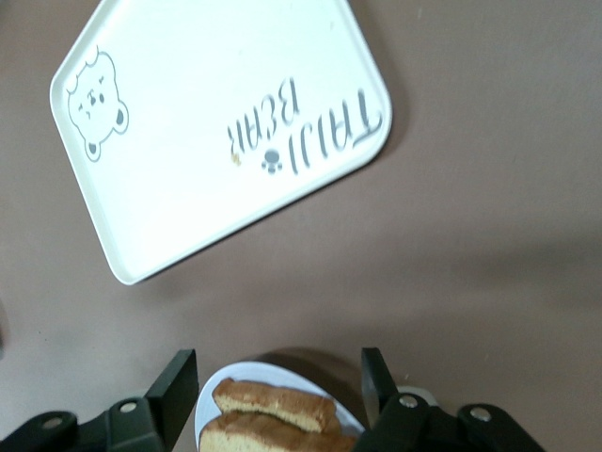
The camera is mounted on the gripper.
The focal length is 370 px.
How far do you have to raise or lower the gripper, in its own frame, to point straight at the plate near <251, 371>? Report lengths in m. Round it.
Shift 0.08 m down.
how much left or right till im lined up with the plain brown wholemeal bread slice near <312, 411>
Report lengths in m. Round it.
0.02 m right or so.
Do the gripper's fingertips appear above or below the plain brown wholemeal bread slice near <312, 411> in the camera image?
In the camera image, the gripper's fingertips are above the plain brown wholemeal bread slice near <312, 411>.
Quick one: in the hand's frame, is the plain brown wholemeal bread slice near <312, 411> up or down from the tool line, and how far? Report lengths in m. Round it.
It's 0.08 m down in the gripper's frame.
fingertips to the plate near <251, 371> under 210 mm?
yep
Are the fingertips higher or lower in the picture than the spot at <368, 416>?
In the picture, the fingertips appear higher than the spot at <368, 416>.
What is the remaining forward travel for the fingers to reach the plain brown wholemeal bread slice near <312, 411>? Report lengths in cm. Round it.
Close to 8 cm.
